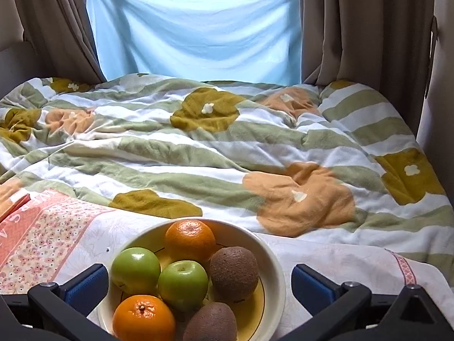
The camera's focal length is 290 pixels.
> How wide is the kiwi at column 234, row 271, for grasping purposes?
Approximately 51 mm
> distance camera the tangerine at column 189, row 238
Approximately 318 mm
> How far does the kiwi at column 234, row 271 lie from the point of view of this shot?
Approximately 285 mm
